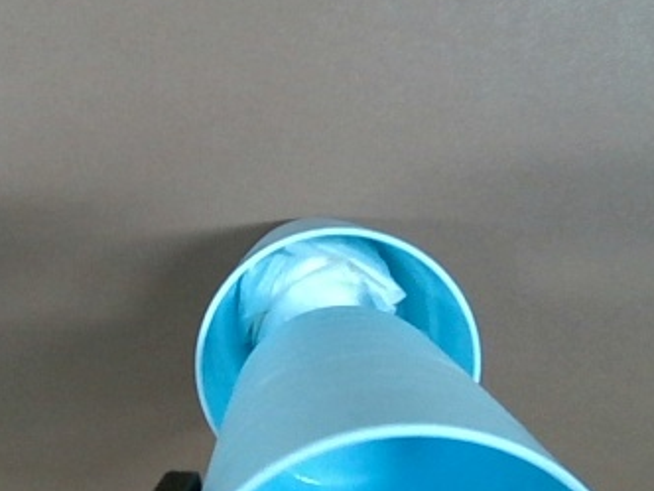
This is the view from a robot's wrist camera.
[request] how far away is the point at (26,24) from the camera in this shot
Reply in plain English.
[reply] About 253 mm from the camera.
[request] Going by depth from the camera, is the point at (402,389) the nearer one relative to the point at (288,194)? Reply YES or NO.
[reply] YES
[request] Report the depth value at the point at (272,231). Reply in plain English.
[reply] The point at (272,231) sits about 271 mm away.
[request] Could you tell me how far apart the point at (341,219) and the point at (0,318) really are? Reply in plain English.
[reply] Straight line: 131 mm.
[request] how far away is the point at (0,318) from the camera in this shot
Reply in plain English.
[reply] 272 mm, roughly.
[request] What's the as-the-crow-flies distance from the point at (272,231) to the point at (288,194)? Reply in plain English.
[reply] 15 mm or so.
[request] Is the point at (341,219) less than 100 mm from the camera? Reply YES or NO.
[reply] NO
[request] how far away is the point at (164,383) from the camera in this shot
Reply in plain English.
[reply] The depth is 282 mm.
